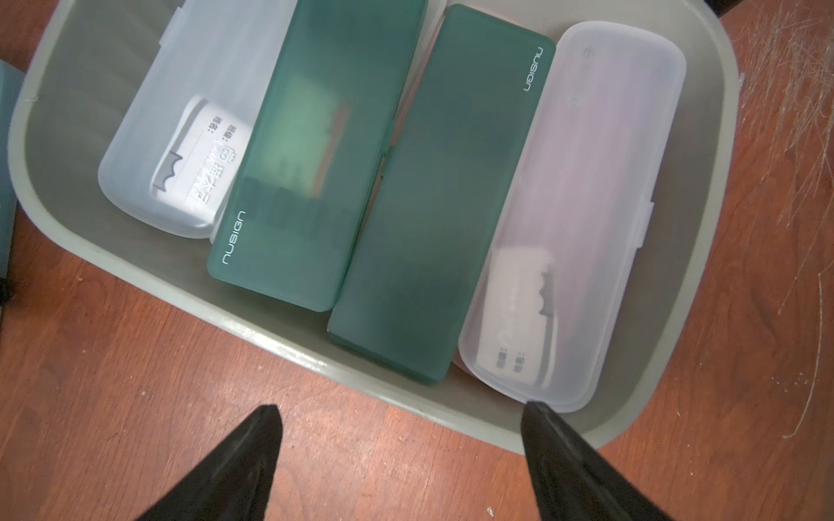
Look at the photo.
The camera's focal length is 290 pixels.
How far is the storage box at [100, 44] from where the fingertips are? Reply in plain English.

Distance from the fingertips to the storage box at [100, 44]: 263 millimeters.

